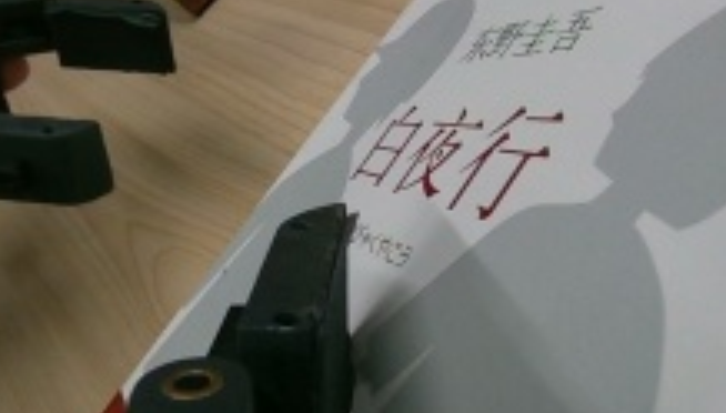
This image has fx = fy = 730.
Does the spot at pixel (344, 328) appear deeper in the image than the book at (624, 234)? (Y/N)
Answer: Y.
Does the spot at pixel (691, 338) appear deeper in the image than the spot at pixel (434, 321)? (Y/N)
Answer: N.
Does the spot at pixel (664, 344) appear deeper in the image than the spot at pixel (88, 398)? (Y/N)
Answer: N.
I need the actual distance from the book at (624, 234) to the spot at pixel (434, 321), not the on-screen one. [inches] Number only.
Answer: 1.1
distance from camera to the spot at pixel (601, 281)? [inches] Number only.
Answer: 3.1
